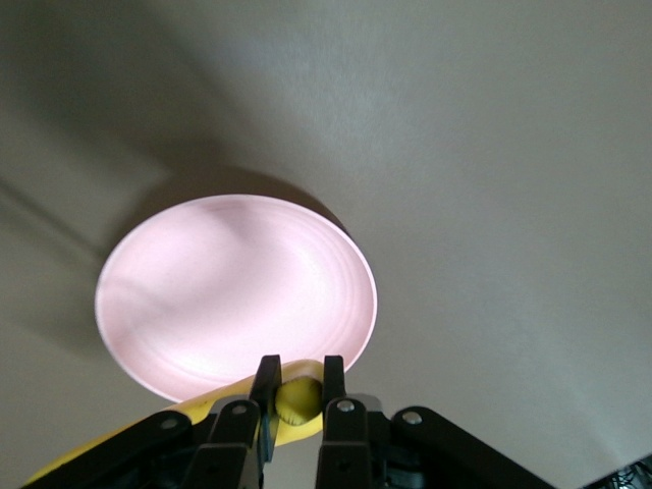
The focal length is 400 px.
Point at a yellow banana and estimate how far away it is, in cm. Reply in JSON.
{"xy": [304, 400], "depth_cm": 14.0}
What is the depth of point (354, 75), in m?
0.241
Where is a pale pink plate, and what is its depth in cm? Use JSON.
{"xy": [235, 289], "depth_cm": 29.2}
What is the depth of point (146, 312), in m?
0.287
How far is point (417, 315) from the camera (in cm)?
34.0
